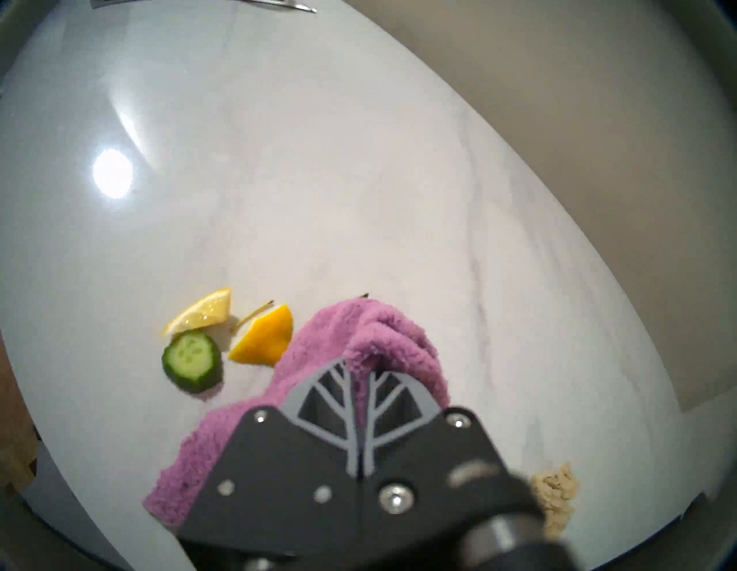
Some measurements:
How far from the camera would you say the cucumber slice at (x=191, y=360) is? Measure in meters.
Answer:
0.121 m
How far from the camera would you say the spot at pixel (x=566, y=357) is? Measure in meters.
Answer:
0.294 m
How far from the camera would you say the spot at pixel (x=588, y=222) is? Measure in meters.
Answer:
0.718 m
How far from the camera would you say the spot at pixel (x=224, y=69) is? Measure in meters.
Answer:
0.251 m
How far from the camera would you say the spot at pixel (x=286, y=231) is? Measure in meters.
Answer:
0.192 m
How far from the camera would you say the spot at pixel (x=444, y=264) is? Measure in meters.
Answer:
0.261 m
